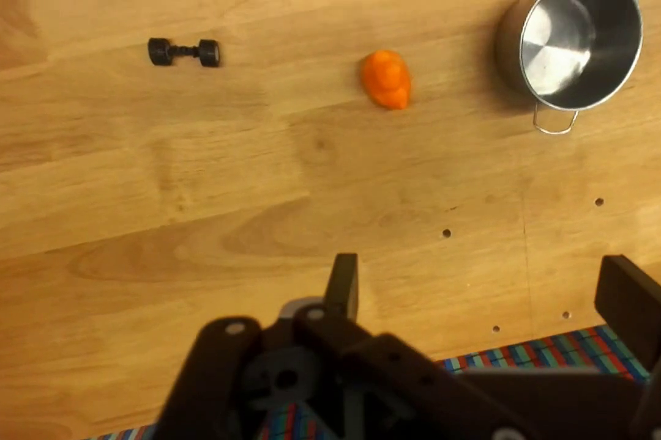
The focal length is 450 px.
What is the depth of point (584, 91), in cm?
37.3
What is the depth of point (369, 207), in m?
0.43
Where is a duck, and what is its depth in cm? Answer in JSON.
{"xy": [387, 80], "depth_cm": 35.3}
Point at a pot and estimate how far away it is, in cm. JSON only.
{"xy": [603, 72], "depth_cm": 37.0}
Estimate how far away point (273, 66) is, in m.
0.38
